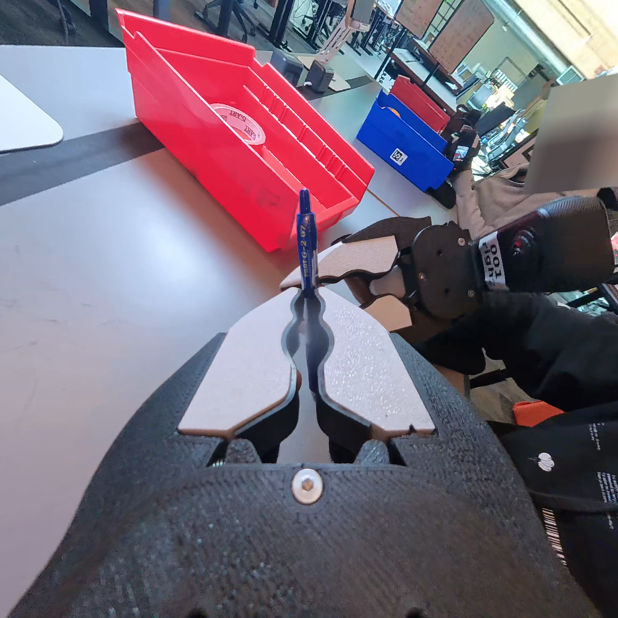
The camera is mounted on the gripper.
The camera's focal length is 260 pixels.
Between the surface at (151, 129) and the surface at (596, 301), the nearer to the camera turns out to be the surface at (151, 129).
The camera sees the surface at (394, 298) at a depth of 19 centimetres.
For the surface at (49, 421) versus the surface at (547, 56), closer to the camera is the surface at (49, 421).
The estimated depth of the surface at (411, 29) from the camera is 172 centimetres.
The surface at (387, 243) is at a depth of 19 centimetres.
